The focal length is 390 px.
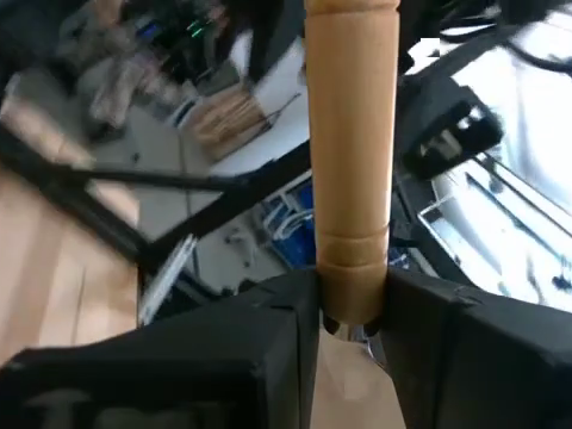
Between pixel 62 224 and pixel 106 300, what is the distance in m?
0.12

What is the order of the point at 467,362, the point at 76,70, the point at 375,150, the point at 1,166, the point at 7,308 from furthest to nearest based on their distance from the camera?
the point at 76,70 > the point at 1,166 > the point at 7,308 > the point at 375,150 > the point at 467,362

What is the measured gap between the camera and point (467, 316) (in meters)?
0.06

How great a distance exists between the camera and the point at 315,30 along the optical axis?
0.07 meters

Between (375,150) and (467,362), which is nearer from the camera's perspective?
(467,362)

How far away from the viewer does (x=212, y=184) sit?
2.018 feet

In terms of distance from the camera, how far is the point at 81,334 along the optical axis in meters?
0.47

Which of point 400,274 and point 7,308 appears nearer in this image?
point 400,274

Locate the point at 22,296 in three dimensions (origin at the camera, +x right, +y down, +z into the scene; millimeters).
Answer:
(-283, 88, 428)

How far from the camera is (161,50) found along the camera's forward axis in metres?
1.87

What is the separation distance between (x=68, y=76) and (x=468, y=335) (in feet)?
10.29

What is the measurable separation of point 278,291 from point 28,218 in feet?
1.75

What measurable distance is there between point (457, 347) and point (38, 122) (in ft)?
2.42

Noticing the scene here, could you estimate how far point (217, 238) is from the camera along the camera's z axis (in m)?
3.84

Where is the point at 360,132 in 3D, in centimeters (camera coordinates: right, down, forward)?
(1.6, -1.7, 8.0)

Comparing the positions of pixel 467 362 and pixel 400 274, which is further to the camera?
pixel 400 274

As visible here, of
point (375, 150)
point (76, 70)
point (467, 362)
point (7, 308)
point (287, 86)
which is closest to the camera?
point (467, 362)

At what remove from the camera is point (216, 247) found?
12.076 ft

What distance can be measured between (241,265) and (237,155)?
53.49 inches

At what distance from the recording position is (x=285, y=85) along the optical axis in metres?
4.74

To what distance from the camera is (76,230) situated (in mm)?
576

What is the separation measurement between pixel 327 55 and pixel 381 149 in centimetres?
2.3

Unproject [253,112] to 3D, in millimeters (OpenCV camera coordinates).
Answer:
(-395, -1254, 4800)
